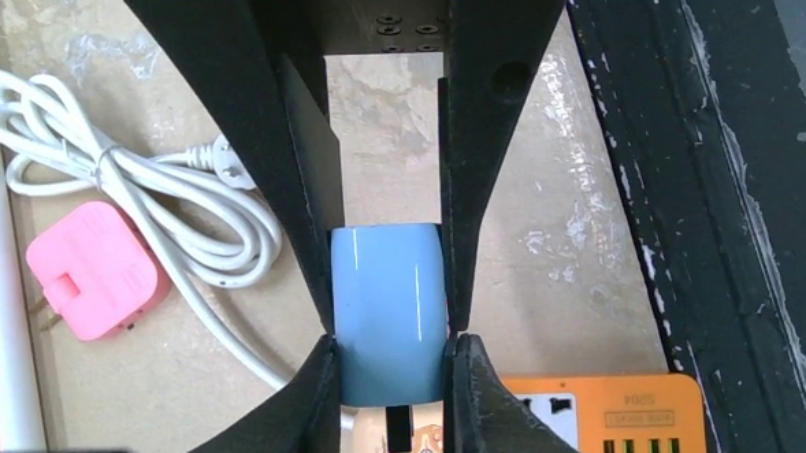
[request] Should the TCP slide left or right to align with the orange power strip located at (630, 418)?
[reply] right
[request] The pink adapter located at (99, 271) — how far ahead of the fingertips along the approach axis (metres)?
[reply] 0.116 metres
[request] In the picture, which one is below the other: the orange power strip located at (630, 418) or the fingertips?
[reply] the orange power strip located at (630, 418)
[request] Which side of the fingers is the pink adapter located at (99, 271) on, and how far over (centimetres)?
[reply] left: 17.1 centimetres
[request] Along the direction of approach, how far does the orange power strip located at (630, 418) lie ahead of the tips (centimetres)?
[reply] 4.6 centimetres
